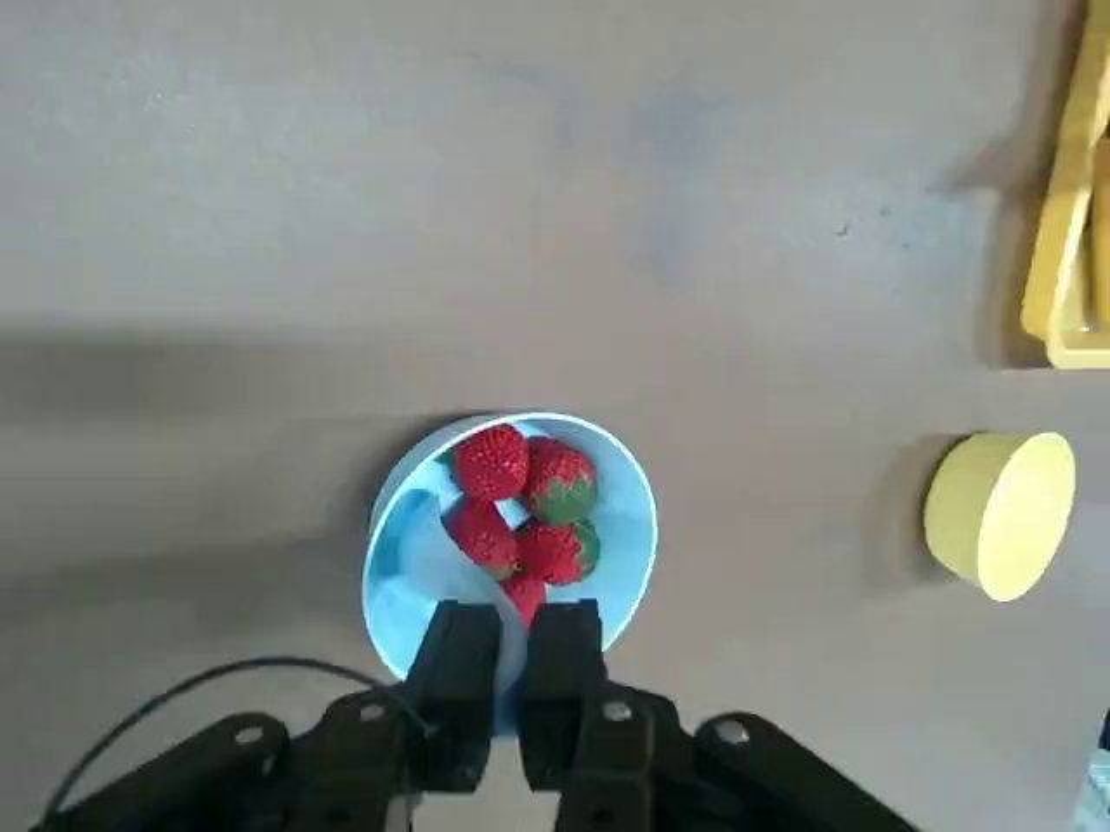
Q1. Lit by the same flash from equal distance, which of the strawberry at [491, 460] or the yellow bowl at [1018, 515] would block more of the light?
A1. the yellow bowl

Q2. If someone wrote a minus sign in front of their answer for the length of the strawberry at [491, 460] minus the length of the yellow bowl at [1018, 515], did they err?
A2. no

